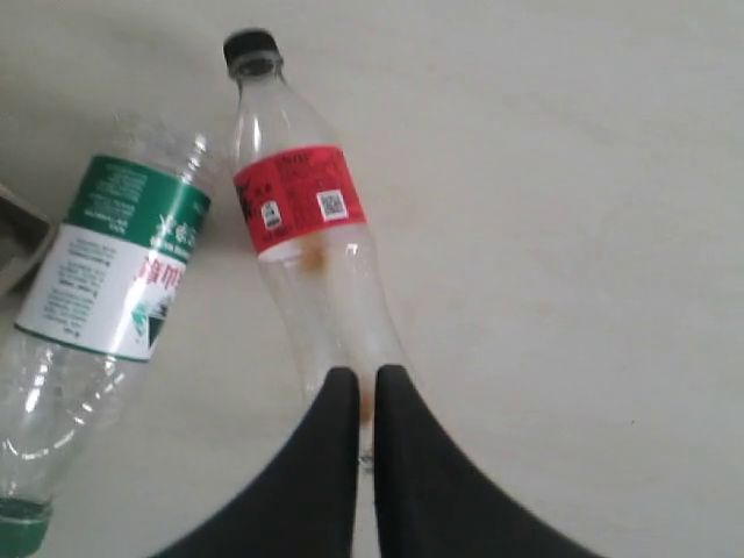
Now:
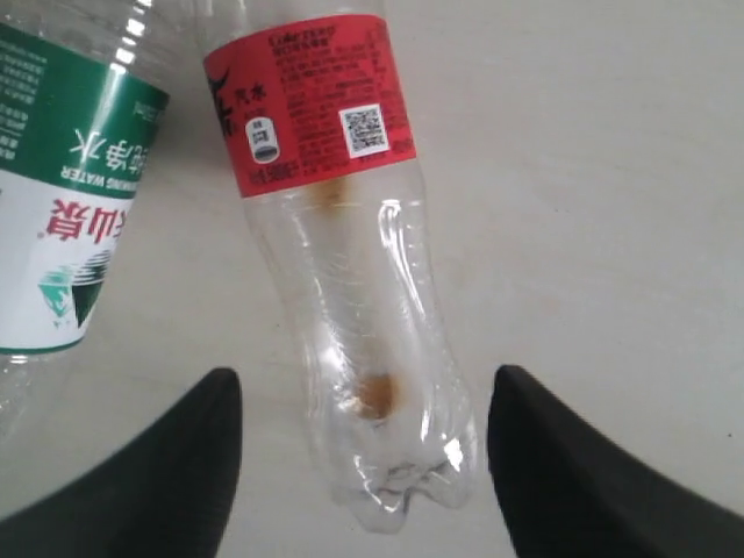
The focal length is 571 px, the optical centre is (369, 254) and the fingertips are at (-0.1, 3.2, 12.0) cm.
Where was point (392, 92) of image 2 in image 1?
[348, 185]
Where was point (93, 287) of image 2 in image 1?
[160, 322]
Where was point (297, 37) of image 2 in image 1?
[290, 158]
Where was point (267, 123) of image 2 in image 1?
[274, 205]
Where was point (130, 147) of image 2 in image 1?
[189, 228]
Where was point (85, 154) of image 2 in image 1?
[164, 230]
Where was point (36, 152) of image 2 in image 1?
[137, 228]
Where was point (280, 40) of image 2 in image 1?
[280, 160]
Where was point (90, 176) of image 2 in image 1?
[165, 244]
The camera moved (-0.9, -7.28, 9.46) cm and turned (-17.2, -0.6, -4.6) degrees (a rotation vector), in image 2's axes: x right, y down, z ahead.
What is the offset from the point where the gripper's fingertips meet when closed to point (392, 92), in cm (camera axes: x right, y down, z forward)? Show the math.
Same point in image 1: (348, 185)
Lens distortion: small
Corrected for the turn = (348, 185) rotated by (17.2, 0.6, 4.6) degrees = (366, -2)
Parallax in y = -2 - 92 = -94 px
Pixels from centre = -2 - 254 = -256 px
Depth = (focal length * move down - pixels from centre * move ahead) / parallax = (571 * (-7.28) - (-256) * 9.46) / (-94) = (-4156.88 - (-2421.76)) / (-94) = -1735.12 / (-94) = 18.5 cm
Right of the camera = (x - centre x) * depth / focal length = (392 - 369) * 18.5 / 571 = 0.7 cm
Down from the camera = (y - centre y) * depth / focal length = (92 - 254) * 18.5 / 571 = -5.2 cm
From the fingertips = (right, down, depth) - fingertips = (0.7, -5.2, 18.5) - (-0.1, 3.2, 12.0) = (0.8, -8.4, 6.5) cm
If I closed now, would that point be between the fingertips? no
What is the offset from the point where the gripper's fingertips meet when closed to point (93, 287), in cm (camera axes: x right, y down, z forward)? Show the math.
Same point in image 1: (160, 322)
Lens distortion: small
Corrected for the turn = (160, 322) rotated by (17.2, 0.6, 4.6) degrees = (166, 132)
Parallax in y = 132 - 287 = -155 px
Pixels from centre = 132 - 254 = -122 px
Depth = (focal length * move down - pixels from centre * move ahead) / parallax = (571 * (-7.28) - (-122) * 9.46) / (-155) = (-4156.88 - (-1154.12)) / (-155) = -3002.76 / (-155) = 19.4 cm
Right of the camera = (x - centre x) * depth / focal length = (93 - 369) * 19.4 / 571 = -9.4 cm
Down from the camera = (y - centre y) * depth / focal length = (287 - 254) * 19.4 / 571 = 1.1 cm
From the fingertips = (right, down, depth) - fingertips = (-9.4, 1.1, 19.4) - (-0.1, 3.2, 12.0) = (-9.3, -2.1, 7.4) cm
If I closed now, would that point be between the fingertips? no
